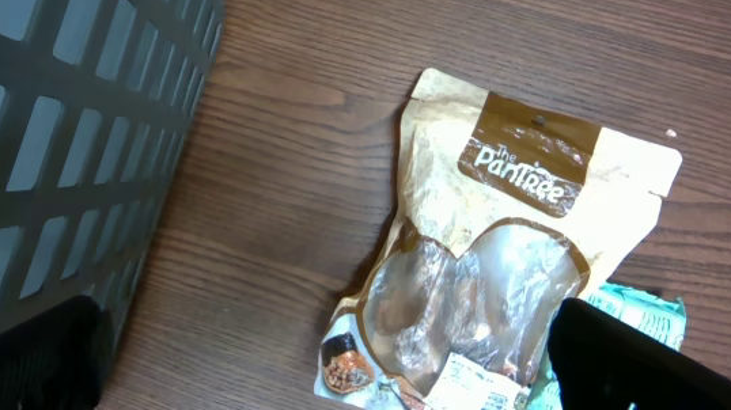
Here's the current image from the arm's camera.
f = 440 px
**Hooking the brown Pantree snack bag located at (533, 188) and towing it rightward across the picture would take it which way, away from the centre or toward the centre?
[A] toward the centre [B] away from the centre**
[B] away from the centre

**Pulling the brown Pantree snack bag located at (533, 188) to centre it in the picture: is the leading edge its right or left side?
[A] left [B] right**
[A] left

**Pushing it away from the image centre, which direction does the snack pouch located at (656, 315) go: left or right?
[A] right [B] left**
[A] right

**Which way, left or right, should the robot turn its wrist to bring the snack pouch located at (656, 315) to the middle of the picture?
[A] right [B] left**
[A] right

